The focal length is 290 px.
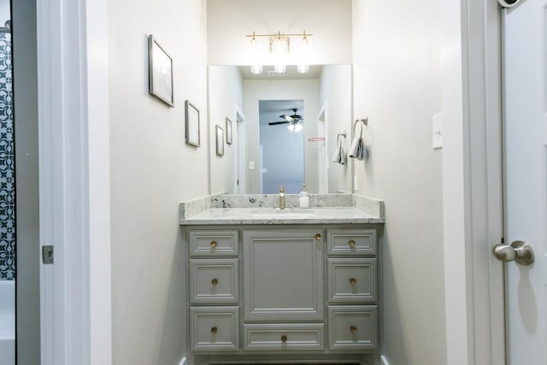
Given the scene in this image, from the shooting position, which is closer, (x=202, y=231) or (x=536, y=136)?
(x=536, y=136)

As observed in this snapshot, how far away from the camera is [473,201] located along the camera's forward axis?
872 mm

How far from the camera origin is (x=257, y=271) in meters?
1.70

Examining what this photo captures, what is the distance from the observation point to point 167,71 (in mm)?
1424

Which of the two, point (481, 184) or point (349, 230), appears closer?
point (481, 184)

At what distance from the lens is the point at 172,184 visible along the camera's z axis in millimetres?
1524

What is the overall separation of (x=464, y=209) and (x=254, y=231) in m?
1.08

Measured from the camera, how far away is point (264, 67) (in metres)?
2.29

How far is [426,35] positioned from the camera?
3.58 feet

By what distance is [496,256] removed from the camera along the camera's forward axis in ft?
2.79

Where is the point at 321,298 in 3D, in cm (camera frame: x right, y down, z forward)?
(28, 67, 170)

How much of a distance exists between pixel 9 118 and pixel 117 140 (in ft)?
5.15

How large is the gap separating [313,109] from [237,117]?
601 millimetres

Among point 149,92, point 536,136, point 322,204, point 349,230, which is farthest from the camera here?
point 322,204

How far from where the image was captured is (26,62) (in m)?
0.91

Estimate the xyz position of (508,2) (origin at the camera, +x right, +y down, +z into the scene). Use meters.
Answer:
(0.67, -0.51, 0.83)

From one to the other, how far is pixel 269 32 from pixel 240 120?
73 centimetres

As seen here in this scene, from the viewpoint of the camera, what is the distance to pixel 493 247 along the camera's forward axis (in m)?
0.87

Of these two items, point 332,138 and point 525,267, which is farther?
point 332,138

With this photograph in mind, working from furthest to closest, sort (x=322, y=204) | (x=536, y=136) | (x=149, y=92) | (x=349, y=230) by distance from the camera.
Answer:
(x=322, y=204), (x=349, y=230), (x=149, y=92), (x=536, y=136)

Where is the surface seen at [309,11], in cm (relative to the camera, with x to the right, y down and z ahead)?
(29, -134, 230)

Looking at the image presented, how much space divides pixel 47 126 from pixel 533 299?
4.54 feet

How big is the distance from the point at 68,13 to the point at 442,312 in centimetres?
148
